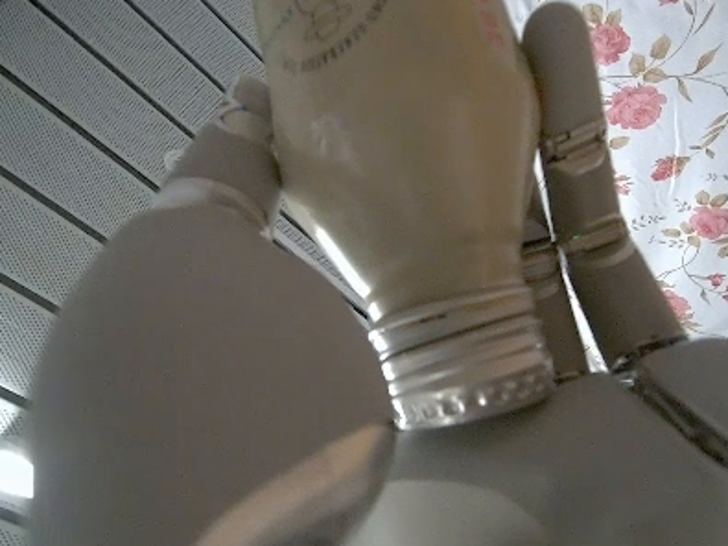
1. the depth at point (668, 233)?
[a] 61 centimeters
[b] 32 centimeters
a
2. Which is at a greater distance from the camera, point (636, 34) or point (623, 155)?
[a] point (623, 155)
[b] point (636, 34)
a
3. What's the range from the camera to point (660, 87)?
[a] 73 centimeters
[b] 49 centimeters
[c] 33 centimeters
b
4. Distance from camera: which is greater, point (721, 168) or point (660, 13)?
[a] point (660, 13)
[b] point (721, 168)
b
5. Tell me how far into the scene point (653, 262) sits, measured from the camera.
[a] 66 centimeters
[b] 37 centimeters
a
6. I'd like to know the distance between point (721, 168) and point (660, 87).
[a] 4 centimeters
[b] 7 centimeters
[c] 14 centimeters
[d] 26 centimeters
c
